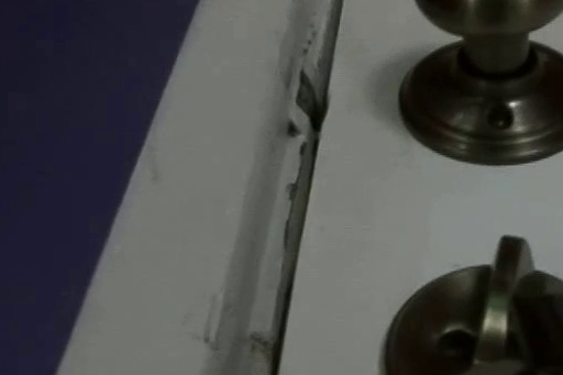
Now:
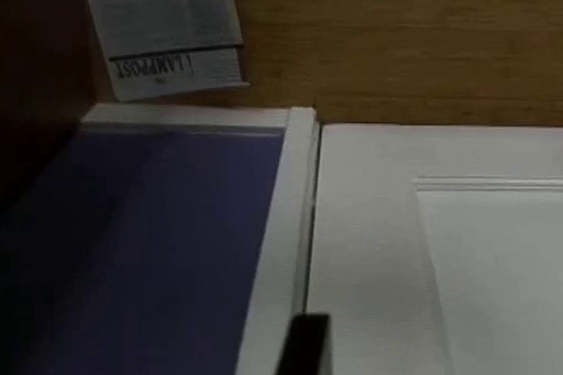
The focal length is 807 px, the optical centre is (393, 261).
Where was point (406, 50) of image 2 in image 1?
out of view
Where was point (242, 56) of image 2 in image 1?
out of view
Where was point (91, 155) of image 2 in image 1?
out of view
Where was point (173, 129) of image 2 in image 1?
out of view
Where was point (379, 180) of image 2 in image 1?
out of view
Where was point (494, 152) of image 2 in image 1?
out of view
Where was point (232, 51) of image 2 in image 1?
out of view
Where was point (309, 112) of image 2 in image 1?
out of view
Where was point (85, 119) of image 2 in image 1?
out of view
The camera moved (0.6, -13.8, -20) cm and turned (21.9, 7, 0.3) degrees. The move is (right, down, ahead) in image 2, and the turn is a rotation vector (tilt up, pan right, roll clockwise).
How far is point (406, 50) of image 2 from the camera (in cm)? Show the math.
Same point in image 1: out of view, so can't triangulate
Depth ≈ 127.9 cm
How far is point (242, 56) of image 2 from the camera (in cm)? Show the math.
Same point in image 1: out of view, so can't triangulate
Depth ≈ 126.9 cm
